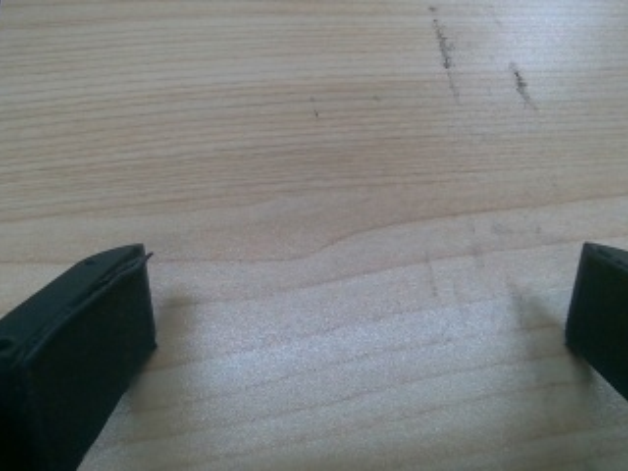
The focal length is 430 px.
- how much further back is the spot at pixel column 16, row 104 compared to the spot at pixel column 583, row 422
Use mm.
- ~40 mm
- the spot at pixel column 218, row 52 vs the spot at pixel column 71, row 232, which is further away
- The spot at pixel column 218, row 52
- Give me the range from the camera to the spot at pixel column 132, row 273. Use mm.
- ~78 mm
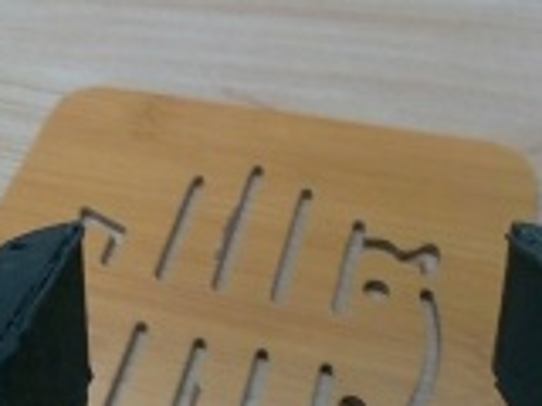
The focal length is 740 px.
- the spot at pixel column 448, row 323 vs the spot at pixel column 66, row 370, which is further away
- The spot at pixel column 448, row 323
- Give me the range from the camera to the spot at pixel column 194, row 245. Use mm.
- ~190 mm
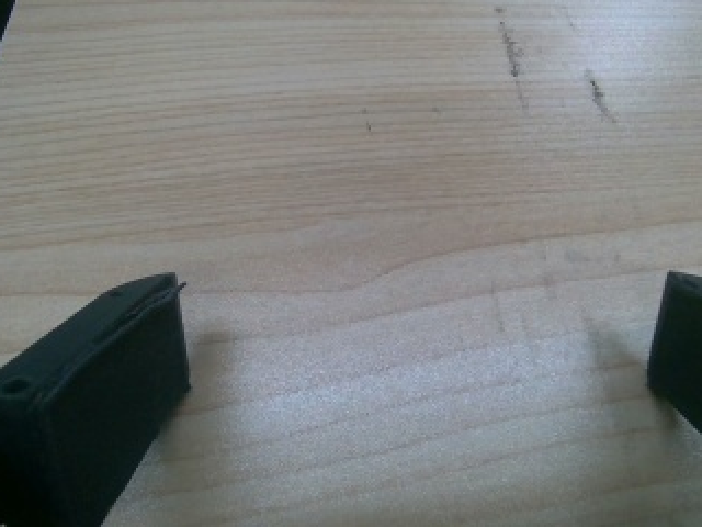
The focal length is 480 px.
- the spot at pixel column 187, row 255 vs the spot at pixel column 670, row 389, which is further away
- The spot at pixel column 187, row 255
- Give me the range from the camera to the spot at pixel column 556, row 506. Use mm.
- ~85 mm
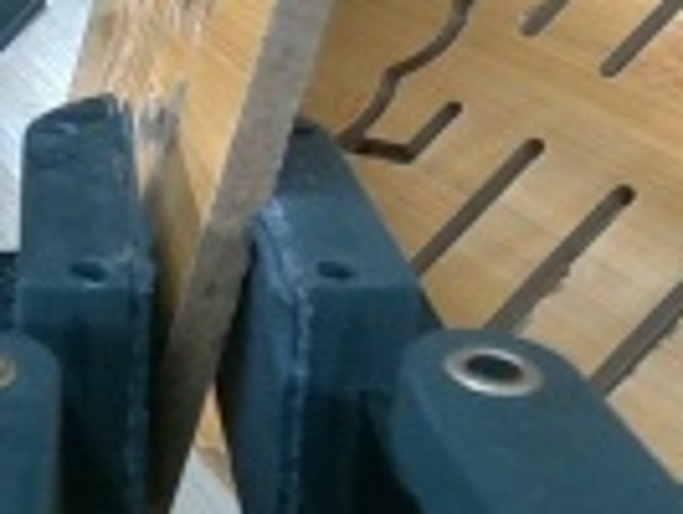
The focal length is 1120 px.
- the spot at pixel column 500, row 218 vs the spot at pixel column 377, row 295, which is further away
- The spot at pixel column 500, row 218
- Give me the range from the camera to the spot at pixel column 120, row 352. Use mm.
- ~79 mm
